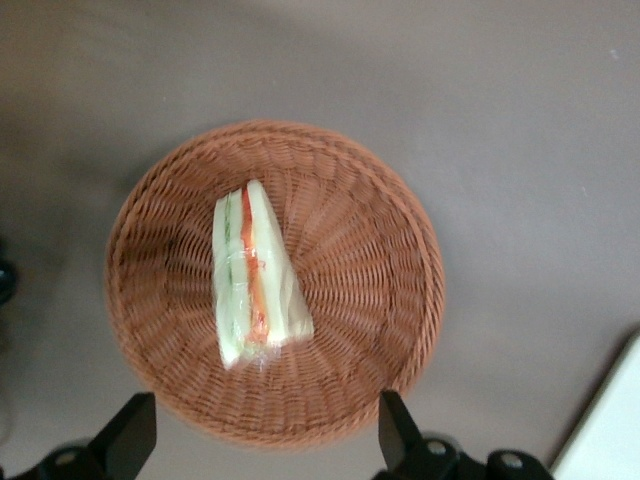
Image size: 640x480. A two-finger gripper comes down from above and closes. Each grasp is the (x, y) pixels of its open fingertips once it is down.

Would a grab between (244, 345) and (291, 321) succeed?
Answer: No

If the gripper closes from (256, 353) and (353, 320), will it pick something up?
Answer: No

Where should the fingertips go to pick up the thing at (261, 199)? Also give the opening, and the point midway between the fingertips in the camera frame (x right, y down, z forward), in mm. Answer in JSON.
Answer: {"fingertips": [[206, 332], [316, 297]], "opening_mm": 87, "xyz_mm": [-46, 52, 286]}

